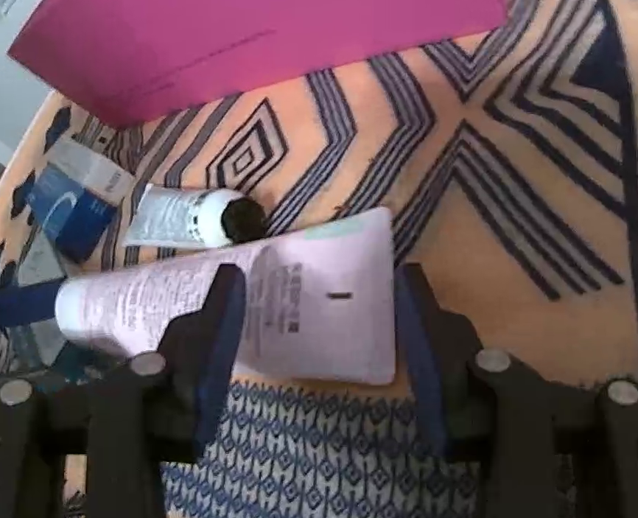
dist the spot at x=350, y=173 to the spot at x=296, y=185 (centimetres) ... 2.4
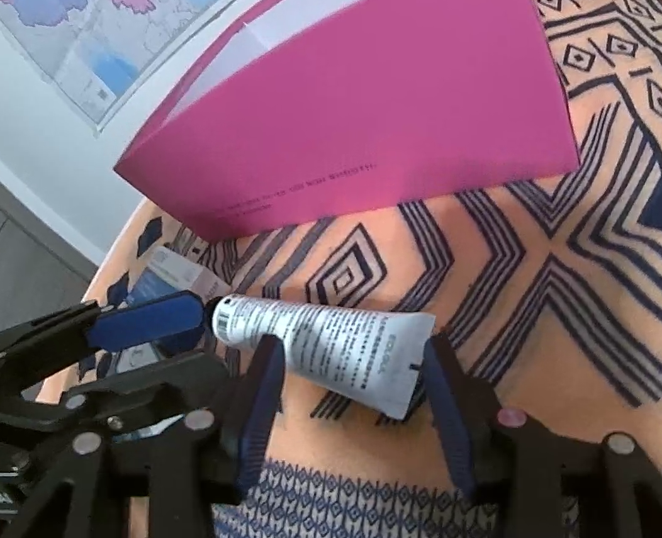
dist the spot at x=228, y=193 to the spot at x=54, y=74 (centimetres) ... 69.7
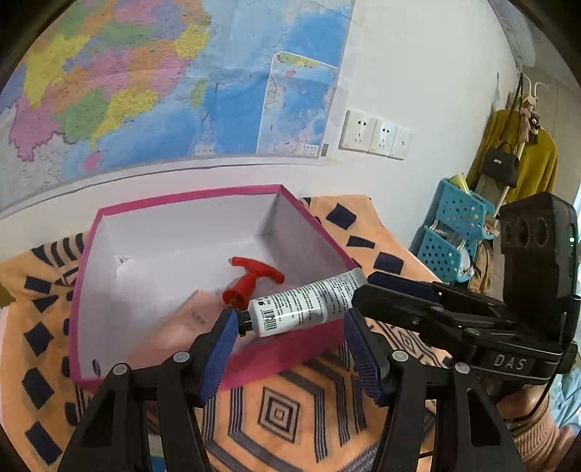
dist the spot at x=301, y=263 to the spot at x=125, y=248 (centimetres) ... 28.2
